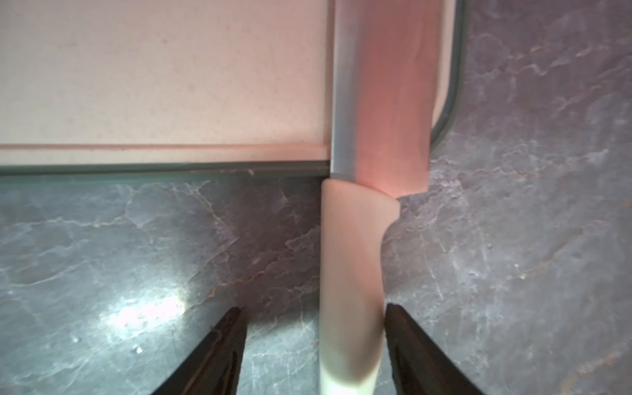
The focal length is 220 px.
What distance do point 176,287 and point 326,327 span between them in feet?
0.21

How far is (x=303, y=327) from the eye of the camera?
107 millimetres

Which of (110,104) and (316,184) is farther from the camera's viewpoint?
(316,184)

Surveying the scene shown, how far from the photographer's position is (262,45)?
0.255ft

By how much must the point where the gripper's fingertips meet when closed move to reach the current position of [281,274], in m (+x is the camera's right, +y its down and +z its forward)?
(-0.015, -0.017, 0.005)

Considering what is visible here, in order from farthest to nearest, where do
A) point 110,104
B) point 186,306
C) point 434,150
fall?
point 434,150 > point 186,306 > point 110,104

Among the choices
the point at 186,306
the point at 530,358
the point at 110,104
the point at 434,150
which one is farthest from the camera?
the point at 530,358

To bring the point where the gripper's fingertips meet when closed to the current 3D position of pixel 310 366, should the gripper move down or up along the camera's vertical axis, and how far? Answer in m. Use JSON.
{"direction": "down", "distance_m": 0.030}

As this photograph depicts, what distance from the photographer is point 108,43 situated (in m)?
0.07

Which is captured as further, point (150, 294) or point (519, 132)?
point (519, 132)

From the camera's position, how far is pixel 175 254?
88 mm

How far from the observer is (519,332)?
0.15m

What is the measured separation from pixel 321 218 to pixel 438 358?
58 millimetres

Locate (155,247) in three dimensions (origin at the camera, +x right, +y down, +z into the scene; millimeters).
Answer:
(-61, 19, 85)

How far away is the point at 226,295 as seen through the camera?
9.5 centimetres

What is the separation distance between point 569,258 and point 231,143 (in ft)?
0.75

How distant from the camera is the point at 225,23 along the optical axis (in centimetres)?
7.4

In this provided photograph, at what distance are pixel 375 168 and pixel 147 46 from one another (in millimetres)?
87

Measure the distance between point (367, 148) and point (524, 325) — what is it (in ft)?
0.57

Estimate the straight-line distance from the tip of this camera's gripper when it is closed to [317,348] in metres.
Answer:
0.03

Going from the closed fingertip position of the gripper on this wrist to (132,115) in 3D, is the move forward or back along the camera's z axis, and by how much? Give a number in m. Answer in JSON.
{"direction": "back", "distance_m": 0.024}

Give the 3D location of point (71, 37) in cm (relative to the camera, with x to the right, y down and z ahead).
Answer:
(-7.0, -4.2, 6.4)

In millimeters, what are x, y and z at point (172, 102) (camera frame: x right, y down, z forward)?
(-46, -28, 73)

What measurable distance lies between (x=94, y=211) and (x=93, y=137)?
0.03 metres

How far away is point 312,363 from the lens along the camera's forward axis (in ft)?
0.37

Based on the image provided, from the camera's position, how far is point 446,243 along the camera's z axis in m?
0.12

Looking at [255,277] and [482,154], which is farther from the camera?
[482,154]
